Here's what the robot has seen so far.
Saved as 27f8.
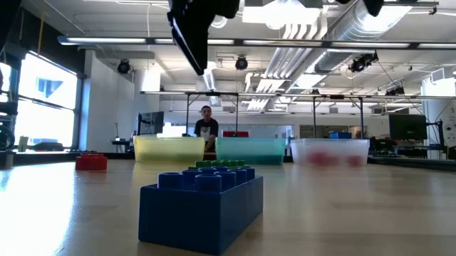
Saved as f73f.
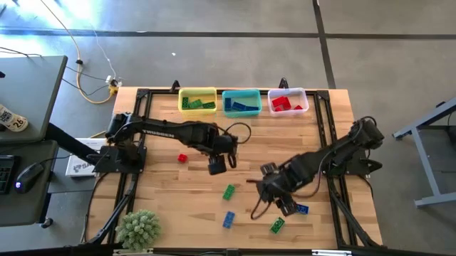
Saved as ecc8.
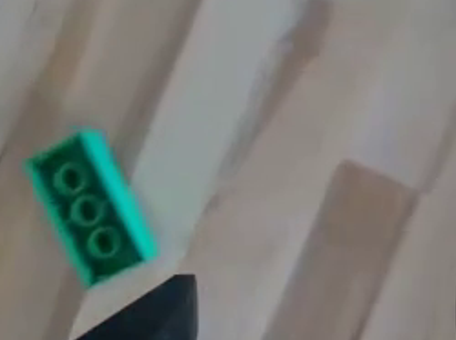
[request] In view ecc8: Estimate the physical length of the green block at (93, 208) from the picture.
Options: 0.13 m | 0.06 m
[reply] 0.06 m
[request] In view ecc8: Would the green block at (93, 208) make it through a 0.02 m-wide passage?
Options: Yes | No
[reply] No
